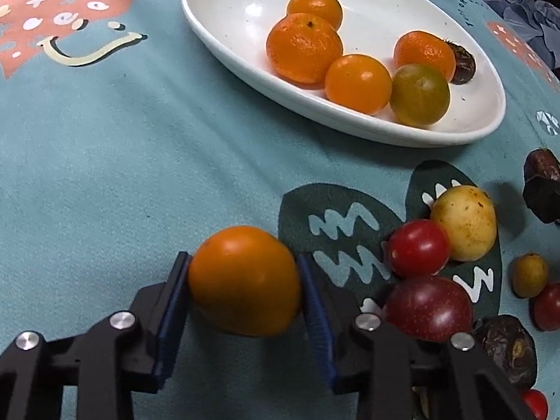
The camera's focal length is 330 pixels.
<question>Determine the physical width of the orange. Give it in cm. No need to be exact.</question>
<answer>4</answer>
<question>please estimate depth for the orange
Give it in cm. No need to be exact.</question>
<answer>10</answer>
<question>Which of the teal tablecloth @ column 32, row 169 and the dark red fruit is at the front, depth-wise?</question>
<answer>dark red fruit</answer>
